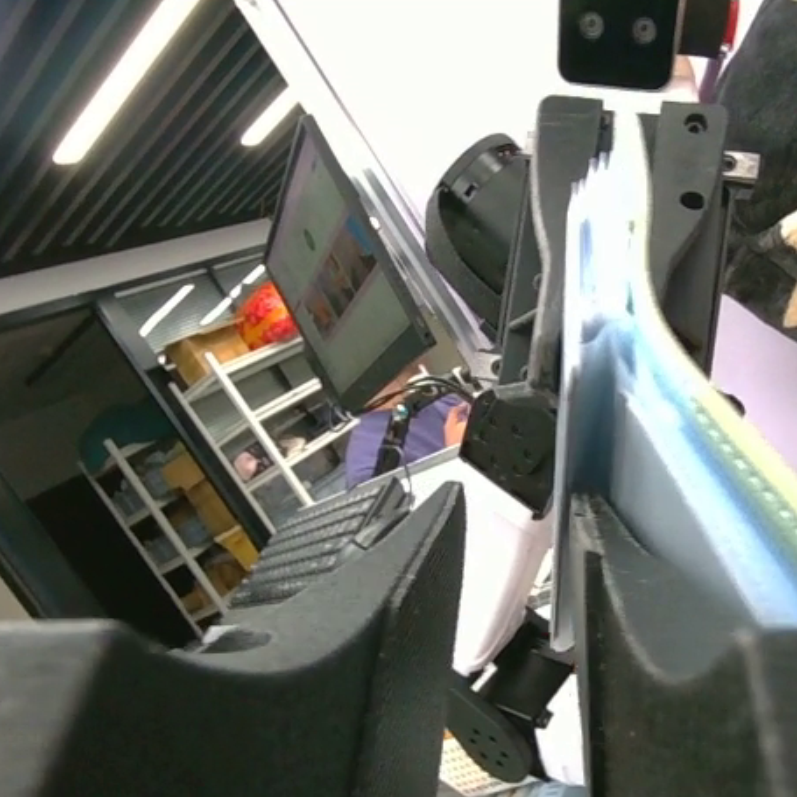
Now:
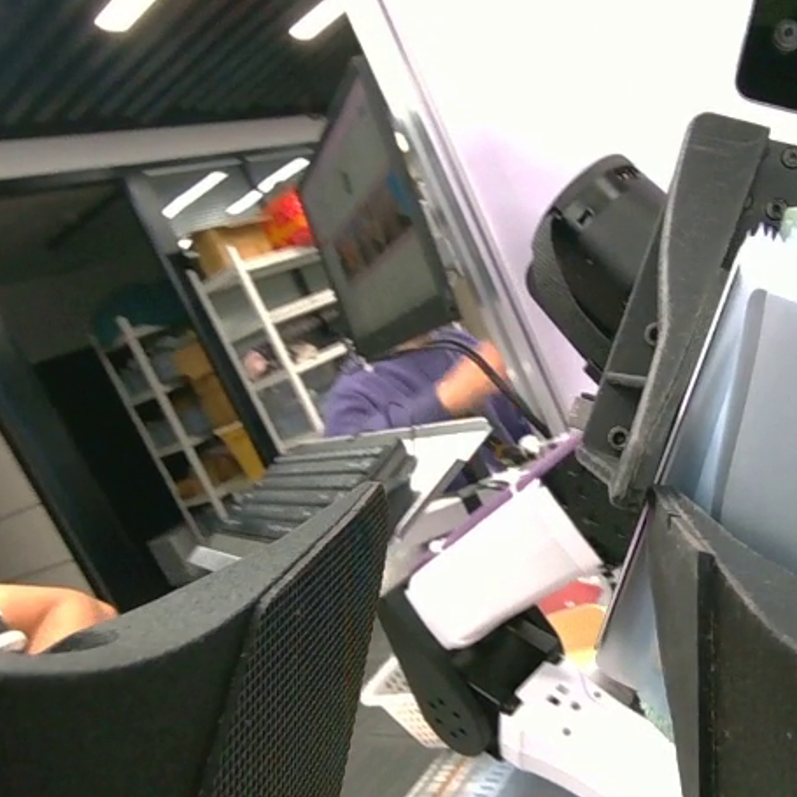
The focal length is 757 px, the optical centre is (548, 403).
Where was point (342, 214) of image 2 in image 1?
[309, 273]
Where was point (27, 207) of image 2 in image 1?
[2, 345]
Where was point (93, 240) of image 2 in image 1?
[71, 368]
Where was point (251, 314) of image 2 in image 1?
[235, 415]
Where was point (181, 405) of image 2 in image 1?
[177, 518]
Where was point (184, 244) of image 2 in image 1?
[161, 358]
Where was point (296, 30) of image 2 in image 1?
[247, 137]
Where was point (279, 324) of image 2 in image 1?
[265, 422]
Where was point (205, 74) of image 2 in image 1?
[163, 192]
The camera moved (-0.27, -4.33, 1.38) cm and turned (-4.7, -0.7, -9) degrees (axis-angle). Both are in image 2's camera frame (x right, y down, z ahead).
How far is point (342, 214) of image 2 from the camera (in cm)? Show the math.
In image 1: (309, 273)
Lens distortion: small
Without the rotation = (309, 273) rotated by (4.7, 0.7, 9) degrees = (343, 173)
Disparity in y = 173 − 214 = -41 px
Pixels from centre = 173 − 403 = -230 px
Depth = (focal length × move down − pixels from centre × move ahead) / disparity = (757 × (-4.33) − (-230) × 1.38) / (-41) = (-3277.81 − (-317.4)) / (-41) = -2960.41 / (-41) = 72.2 cm
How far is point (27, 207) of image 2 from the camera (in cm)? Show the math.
In image 1: (2, 345)
Lens distortion: small
Without the rotation = (2, 345) rotated by (4.7, 0.7, 9) degrees = (29, 198)
Disparity in y = 198 − 207 = -9 px, too small to triangulate
Depth ≈ 390.5 cm
